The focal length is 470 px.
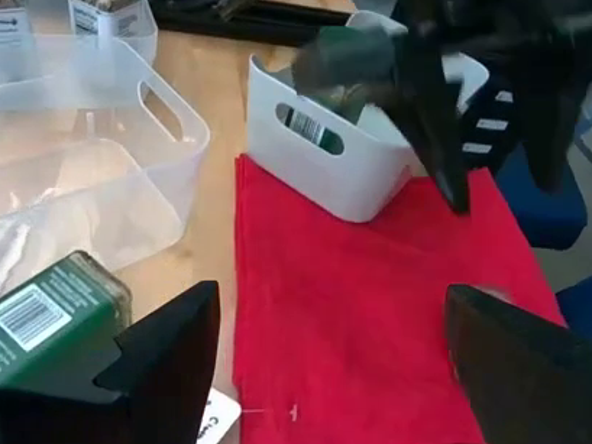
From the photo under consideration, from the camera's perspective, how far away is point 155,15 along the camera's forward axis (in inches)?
19.01

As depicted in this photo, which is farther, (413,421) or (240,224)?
(240,224)

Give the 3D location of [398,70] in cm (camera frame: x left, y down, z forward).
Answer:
(-4.4, -6.5, 20.1)

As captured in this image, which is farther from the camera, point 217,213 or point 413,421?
point 217,213

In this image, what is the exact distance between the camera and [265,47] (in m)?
0.522

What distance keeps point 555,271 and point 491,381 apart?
1655 millimetres

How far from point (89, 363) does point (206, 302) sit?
0.028m

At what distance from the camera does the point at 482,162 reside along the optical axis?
697mm

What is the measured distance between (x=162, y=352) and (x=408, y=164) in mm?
266

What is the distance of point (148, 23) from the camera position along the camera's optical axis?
1.221 feet

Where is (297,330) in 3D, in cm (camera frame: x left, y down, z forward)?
(0.0, 6.3, 27.2)

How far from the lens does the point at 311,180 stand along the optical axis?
34.4cm

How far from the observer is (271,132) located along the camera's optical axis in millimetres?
345

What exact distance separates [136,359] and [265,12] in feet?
1.773

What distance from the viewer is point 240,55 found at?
1.625 ft

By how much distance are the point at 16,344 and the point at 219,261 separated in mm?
133

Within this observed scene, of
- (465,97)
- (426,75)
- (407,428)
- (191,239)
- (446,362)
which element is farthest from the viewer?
(465,97)

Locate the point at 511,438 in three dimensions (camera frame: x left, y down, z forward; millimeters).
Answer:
(-36, 37, 80)

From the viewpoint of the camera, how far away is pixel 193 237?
1.037 feet

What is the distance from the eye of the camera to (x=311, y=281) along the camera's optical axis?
0.304m

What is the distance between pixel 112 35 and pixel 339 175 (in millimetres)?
209

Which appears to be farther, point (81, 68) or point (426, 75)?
point (81, 68)

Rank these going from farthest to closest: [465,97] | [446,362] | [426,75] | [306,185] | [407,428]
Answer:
[465,97]
[306,185]
[446,362]
[407,428]
[426,75]
